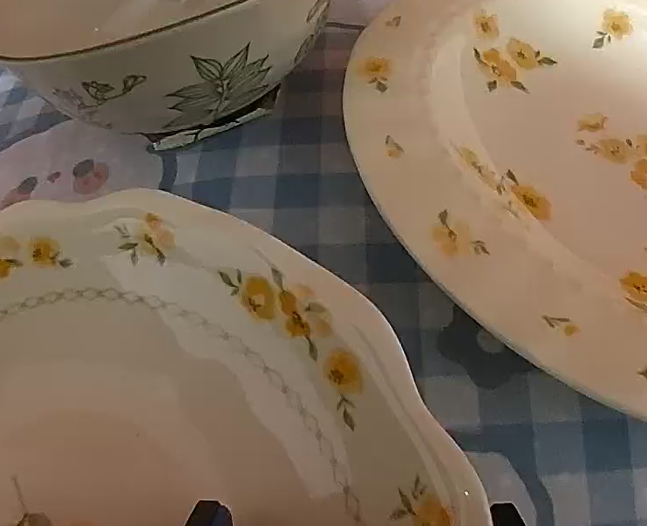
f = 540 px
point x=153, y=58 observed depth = 123 mm
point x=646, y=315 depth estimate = 114 mm
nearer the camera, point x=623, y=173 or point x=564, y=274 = point x=564, y=274
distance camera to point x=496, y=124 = 173 mm
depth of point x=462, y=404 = 137 mm
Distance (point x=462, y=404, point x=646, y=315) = 55 mm
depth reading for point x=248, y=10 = 121 mm
